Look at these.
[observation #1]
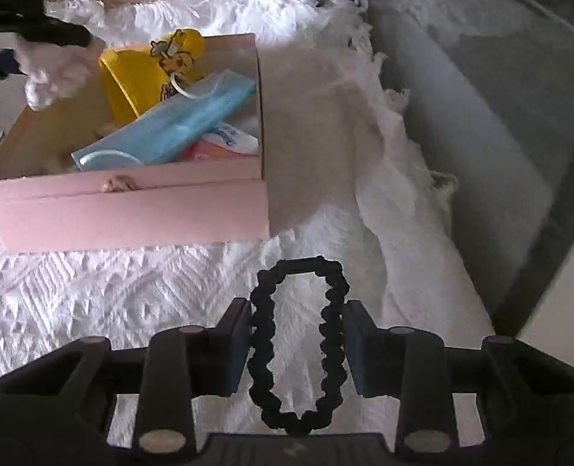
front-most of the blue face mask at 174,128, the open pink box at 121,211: The open pink box.
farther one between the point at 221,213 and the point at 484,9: The point at 221,213.
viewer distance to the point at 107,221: 0.277 m.
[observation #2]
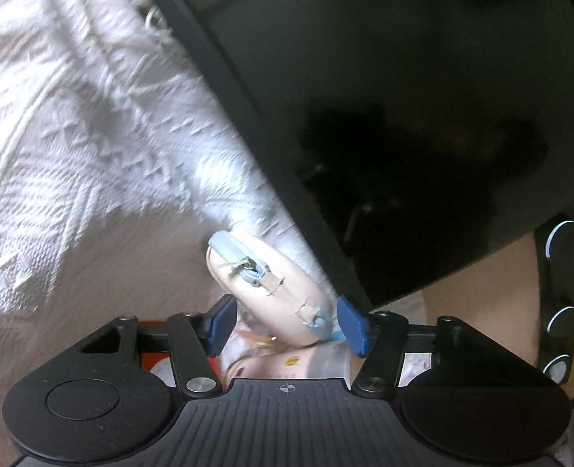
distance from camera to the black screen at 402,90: 0.141 m.
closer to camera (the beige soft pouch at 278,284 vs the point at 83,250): The point at 83,250.
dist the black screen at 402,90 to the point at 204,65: 0.121 m.
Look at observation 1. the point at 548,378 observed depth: 0.072 m.
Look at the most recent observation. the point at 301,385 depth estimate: 0.063 m.
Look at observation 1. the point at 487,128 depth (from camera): 0.186 m.
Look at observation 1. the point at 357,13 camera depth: 0.344 m.
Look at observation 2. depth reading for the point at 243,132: 0.170 m.
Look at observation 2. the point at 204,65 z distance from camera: 0.156 m.
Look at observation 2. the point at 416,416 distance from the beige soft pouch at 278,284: 0.102 m.
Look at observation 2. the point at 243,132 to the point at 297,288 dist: 0.098 m.
